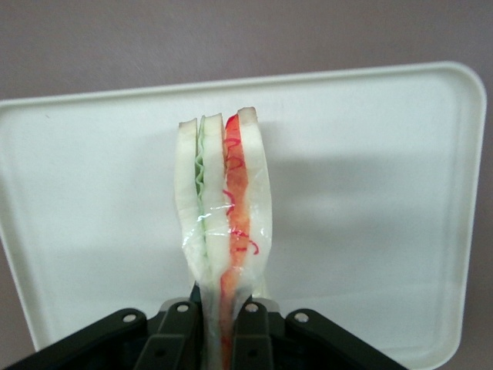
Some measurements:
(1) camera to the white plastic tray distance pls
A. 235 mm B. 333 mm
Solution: A. 235 mm
